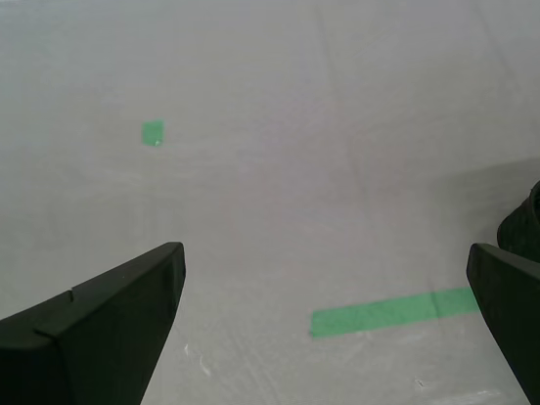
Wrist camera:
The point at (447,42) has a depth from the camera of 41.5 centimeters.
The extra depth of the point at (196,121) over the point at (530,247) is 11.7 centimeters.
From the look of it, the point at (199,175) is 37.0 centimeters from the camera.
The point at (457,127) appears at a camera distance of 37.2 centimeters.
